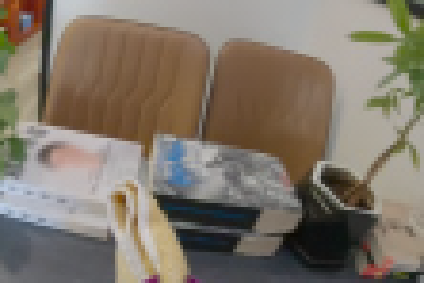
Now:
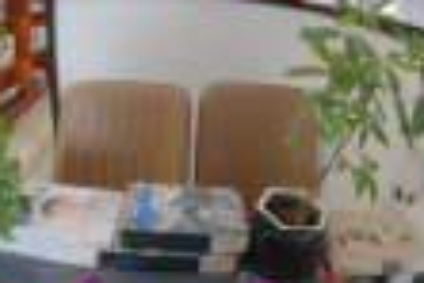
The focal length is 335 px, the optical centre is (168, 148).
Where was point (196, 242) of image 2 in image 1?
[241, 217]
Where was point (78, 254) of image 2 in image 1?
[85, 220]
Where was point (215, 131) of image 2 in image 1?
[230, 92]
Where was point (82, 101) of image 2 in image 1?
[85, 37]
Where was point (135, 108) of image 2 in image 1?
[146, 53]
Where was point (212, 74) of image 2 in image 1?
[221, 33]
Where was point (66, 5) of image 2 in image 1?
out of view
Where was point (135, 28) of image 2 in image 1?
out of view
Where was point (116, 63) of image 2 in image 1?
[120, 7]
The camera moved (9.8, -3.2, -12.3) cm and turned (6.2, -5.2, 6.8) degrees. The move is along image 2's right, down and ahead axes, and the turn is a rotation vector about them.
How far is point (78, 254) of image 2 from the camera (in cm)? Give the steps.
In image 1: (85, 220)
Lens distortion: too large to triangulate
Depth by eye ≈ 53.0 cm
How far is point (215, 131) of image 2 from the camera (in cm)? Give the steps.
In image 1: (230, 92)
Lens distortion: small
Corrected for the turn = (230, 92) rotated by (-6.2, 5.2, -6.8) degrees = (256, 119)
Parallax in x = 256 − 215 = 41 px
Pixels from centre = 256 − 168 = 88 px
Depth = (focal length × move right − pixels from centre × move ahead) / parallax = (335 × 9.8 − 88 × (-12.3)) / 41 = (3283 − (-1082.4)) / 41 = 4365.4 / 41 = 106.5 cm
